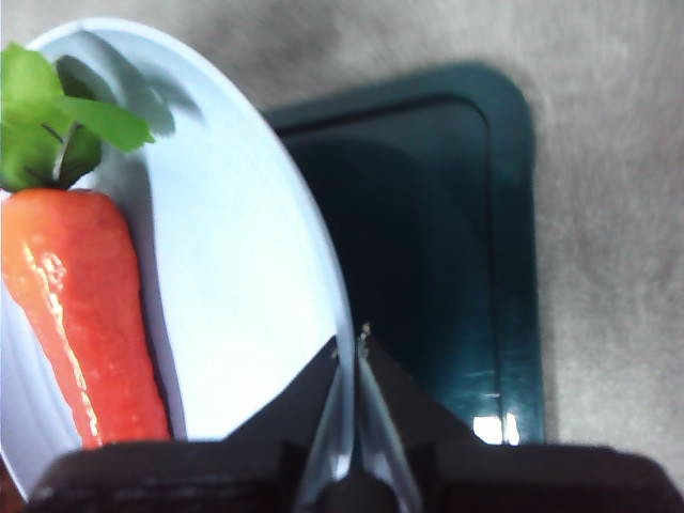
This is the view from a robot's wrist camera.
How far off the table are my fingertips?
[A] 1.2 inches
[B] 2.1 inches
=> B
